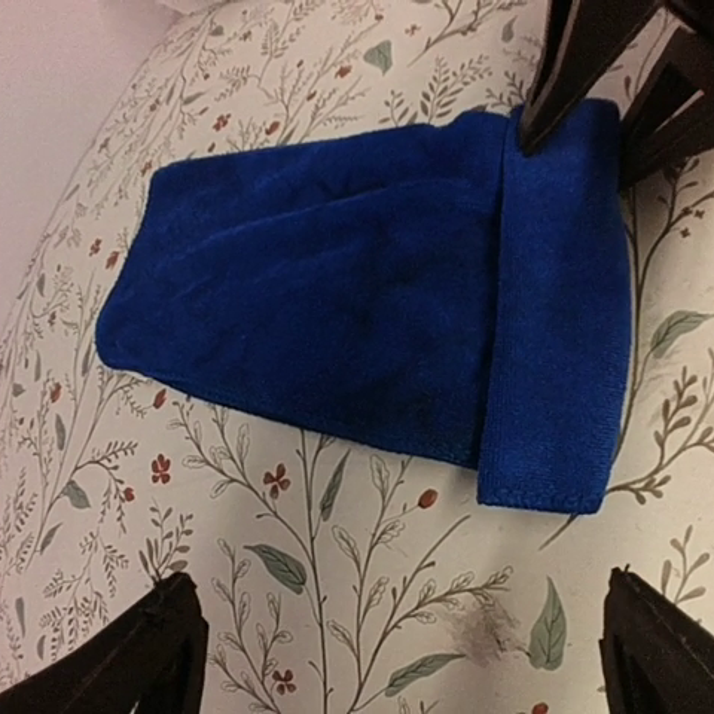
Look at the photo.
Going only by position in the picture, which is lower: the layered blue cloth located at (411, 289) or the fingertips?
The fingertips.
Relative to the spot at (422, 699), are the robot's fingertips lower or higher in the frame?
Higher.
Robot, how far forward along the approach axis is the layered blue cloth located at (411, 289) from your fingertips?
123 mm.
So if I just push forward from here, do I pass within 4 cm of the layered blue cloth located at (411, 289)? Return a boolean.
True
